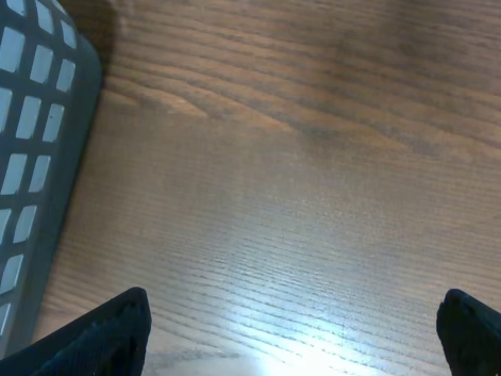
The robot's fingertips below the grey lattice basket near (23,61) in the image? yes
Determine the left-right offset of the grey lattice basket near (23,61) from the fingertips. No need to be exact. 6 inches left
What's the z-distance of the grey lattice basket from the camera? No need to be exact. 8 inches
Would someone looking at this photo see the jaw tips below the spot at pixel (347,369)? no
